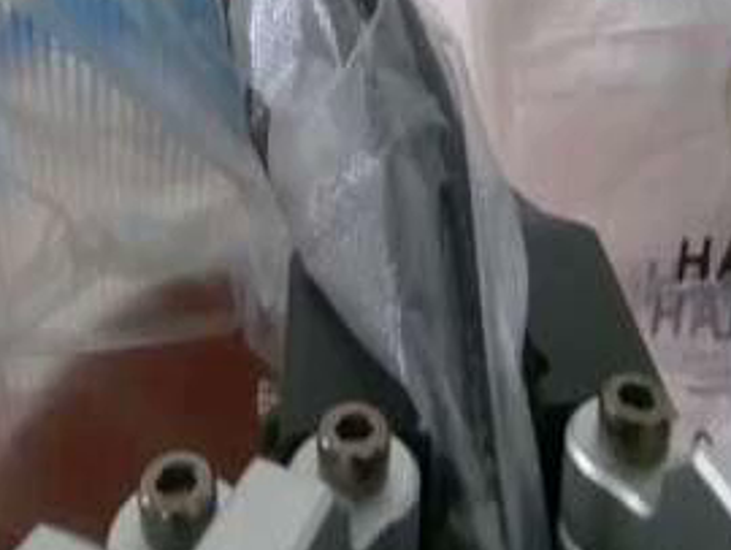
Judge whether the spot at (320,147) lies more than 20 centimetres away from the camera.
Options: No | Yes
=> No
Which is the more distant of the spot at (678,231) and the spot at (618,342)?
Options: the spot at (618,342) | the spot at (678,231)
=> the spot at (678,231)
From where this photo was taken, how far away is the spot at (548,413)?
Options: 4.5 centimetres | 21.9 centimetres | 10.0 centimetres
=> 10.0 centimetres
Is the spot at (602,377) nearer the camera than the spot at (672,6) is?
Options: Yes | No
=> Yes
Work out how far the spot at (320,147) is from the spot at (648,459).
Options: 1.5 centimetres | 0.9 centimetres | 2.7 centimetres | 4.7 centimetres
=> 4.7 centimetres
